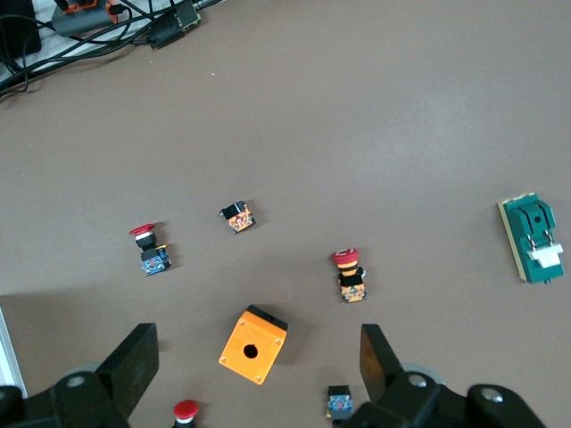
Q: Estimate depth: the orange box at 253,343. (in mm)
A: Estimated at 491 millimeters.
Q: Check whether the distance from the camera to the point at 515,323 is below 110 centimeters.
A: Yes
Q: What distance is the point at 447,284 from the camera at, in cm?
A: About 51.4 centimeters.
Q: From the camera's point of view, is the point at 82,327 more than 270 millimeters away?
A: Yes
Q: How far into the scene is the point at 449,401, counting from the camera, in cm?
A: Roughly 10.2 centimeters.
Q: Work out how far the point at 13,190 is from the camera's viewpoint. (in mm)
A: About 590 millimeters.
